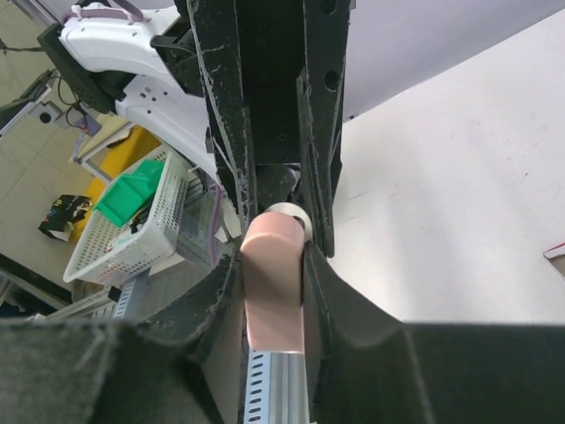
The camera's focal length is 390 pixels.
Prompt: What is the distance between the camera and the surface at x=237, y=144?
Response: About 17.6 cm.

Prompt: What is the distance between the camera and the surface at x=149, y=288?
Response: About 79.6 cm.

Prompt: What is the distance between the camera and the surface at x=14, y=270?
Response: About 217.0 cm.

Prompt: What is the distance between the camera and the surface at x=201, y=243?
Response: About 80.3 cm.

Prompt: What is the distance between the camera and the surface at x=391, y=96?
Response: About 78.6 cm.

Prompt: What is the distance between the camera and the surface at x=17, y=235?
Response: About 224.7 cm.

